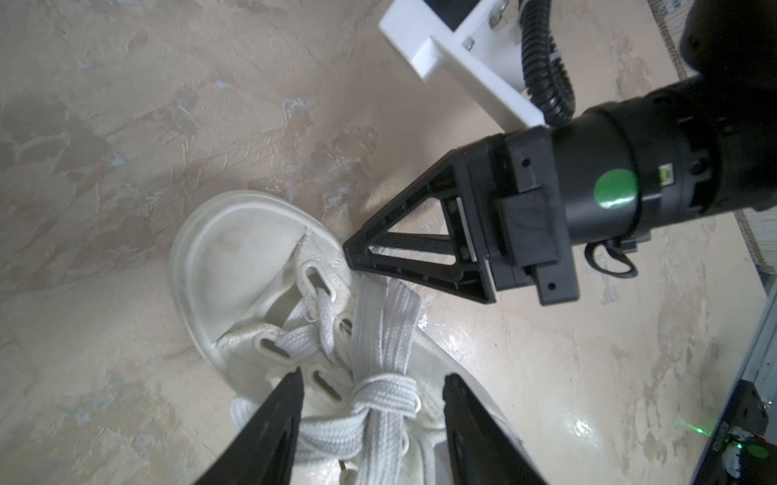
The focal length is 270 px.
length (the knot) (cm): 3.0
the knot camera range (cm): 11.7
